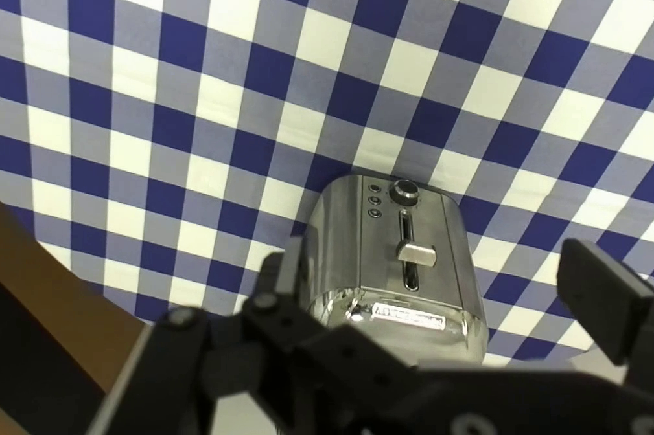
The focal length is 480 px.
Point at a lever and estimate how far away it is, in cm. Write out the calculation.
Pixel: (417, 253)
Opposite edges: (396, 249), (436, 257)
Span in the image = sqrt((436 - 396)**2 + (257 - 249)**2) = 41 px
Actual span ~ 3.2 cm
Distance = focal length * actual span / span in the image = 480 * 3.2 / 41 = 37.5 cm
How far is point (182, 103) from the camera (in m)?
0.460
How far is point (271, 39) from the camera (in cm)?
42.4
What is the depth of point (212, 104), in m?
0.459
